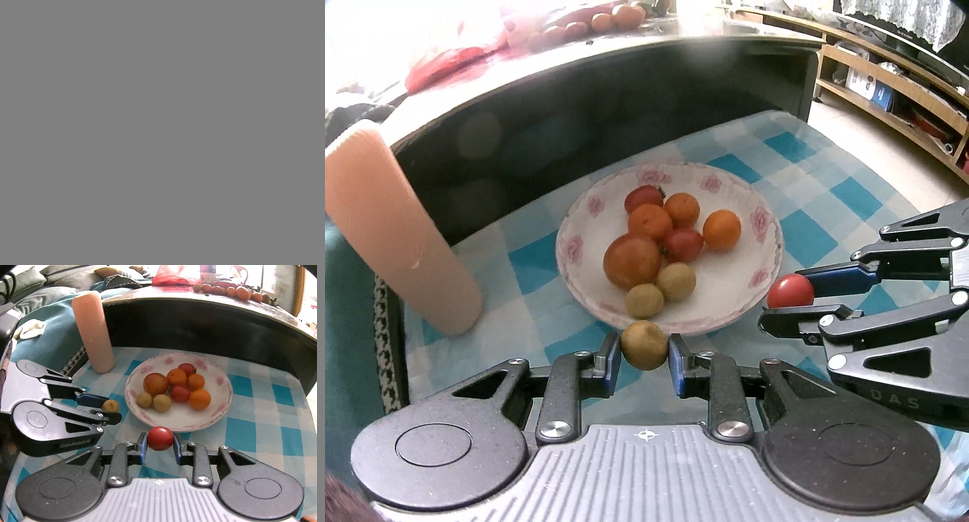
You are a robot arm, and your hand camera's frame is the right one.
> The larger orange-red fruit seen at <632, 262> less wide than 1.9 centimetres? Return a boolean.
false
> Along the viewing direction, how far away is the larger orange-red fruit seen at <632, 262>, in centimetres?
around 20.0 centimetres
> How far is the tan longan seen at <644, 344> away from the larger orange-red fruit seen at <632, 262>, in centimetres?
around 7.6 centimetres
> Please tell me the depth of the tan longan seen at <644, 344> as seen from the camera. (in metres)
around 0.136 metres
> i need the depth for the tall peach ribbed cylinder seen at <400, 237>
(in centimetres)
around 13.6 centimetres
